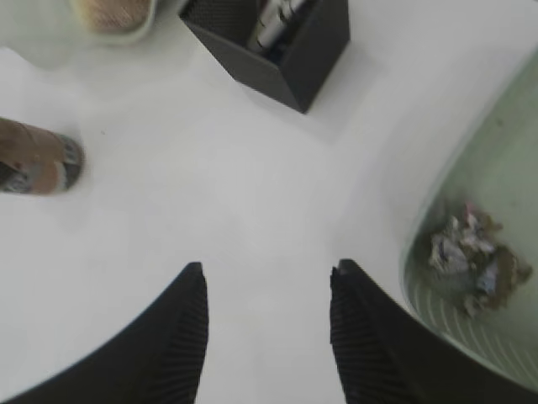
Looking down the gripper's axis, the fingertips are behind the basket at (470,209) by 140 mm.
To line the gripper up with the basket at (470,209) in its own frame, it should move 137 mm to the right and 55 mm down.
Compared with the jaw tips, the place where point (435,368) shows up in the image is lower.
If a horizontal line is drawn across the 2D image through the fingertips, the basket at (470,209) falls above it.
